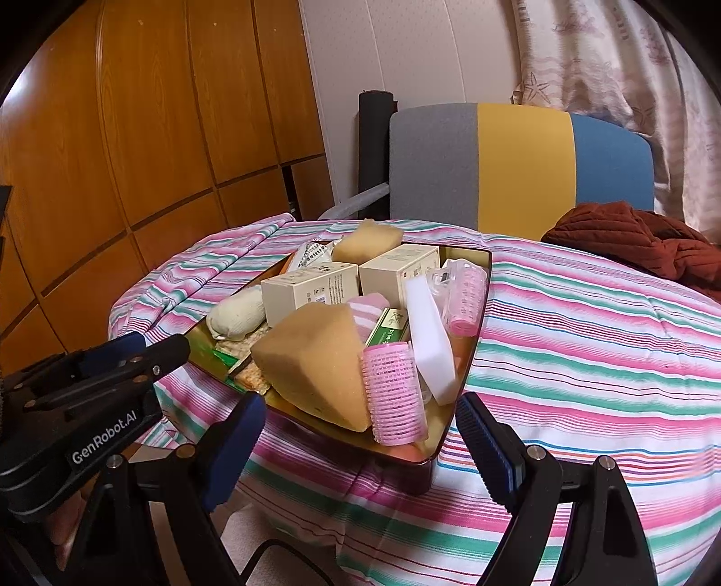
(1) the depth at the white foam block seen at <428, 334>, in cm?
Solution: It's 18.0 cm away.
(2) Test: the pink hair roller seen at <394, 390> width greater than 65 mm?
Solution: no
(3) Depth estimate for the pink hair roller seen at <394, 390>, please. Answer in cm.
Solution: It's roughly 16.0 cm from the lens.
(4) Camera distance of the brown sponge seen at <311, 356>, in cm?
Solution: The camera is 15.6 cm from the brown sponge seen at <311, 356>.
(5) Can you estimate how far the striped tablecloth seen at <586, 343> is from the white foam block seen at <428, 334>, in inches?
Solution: They're about 8.2 in apart.
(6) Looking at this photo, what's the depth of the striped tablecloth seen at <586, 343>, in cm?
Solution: Looks like 22.6 cm.
